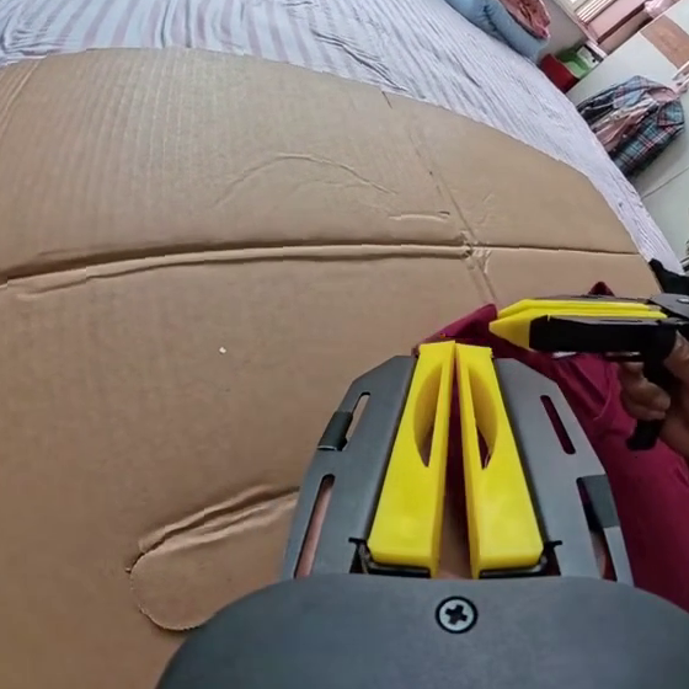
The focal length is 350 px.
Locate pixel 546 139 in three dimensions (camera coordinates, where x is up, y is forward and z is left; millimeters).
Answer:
(702, 901, -629)

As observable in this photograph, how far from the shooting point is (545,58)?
217.5 centimetres

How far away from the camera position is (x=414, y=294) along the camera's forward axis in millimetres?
331

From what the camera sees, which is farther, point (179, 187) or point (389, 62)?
point (389, 62)

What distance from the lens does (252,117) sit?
0.34 m

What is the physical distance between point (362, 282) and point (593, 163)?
1511 mm

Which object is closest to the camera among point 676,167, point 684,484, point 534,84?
point 684,484

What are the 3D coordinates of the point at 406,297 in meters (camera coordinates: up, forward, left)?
(0.046, 0.325, -0.058)

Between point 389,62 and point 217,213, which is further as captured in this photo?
point 389,62

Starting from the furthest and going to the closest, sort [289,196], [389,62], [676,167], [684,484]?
[676,167]
[389,62]
[684,484]
[289,196]

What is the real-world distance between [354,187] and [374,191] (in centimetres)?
2.5

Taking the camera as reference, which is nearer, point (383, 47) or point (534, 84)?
point (383, 47)

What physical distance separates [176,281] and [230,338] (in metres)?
0.06

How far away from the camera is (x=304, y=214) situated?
0.31 meters

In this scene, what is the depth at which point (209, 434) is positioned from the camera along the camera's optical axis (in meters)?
0.22

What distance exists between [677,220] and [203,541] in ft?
10.15

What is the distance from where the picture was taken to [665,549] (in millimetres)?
320

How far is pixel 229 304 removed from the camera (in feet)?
0.84

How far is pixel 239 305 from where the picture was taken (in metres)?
0.26

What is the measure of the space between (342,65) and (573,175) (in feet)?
2.31

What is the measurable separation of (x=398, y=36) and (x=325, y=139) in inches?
28.85

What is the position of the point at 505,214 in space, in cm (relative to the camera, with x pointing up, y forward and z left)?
(20.7, 47.8, -24.1)

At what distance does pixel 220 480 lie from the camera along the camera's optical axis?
20.7cm
